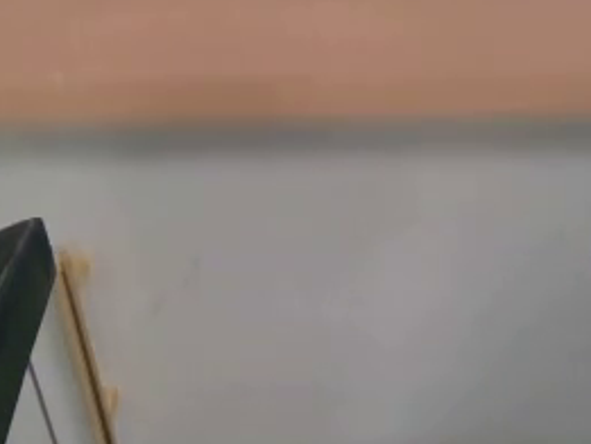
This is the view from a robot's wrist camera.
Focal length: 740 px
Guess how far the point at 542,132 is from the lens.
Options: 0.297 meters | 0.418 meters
0.297 meters
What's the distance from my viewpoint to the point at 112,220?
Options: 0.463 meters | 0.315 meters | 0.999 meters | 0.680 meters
0.315 meters
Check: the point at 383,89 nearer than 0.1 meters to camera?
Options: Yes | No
No
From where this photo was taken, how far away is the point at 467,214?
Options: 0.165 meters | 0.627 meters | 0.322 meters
0.322 meters
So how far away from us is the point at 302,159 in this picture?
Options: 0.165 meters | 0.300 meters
0.300 meters
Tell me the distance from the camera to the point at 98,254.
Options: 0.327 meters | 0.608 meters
0.327 meters
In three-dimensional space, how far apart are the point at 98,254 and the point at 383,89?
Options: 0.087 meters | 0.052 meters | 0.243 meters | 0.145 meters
0.145 meters
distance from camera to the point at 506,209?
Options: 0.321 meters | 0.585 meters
0.321 meters
